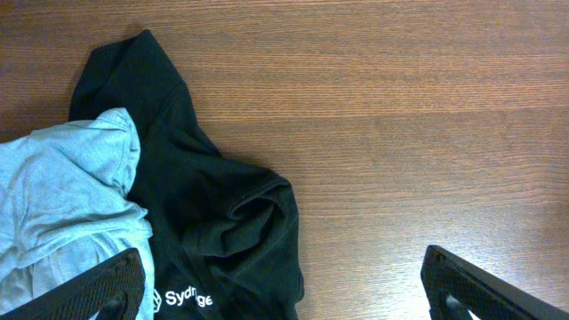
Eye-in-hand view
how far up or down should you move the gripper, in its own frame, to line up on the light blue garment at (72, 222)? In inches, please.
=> Go 3.0 in down.
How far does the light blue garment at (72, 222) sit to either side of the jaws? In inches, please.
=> Just about 6.9 in to the left.
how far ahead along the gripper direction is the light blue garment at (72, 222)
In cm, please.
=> That'd be 11.7 cm.
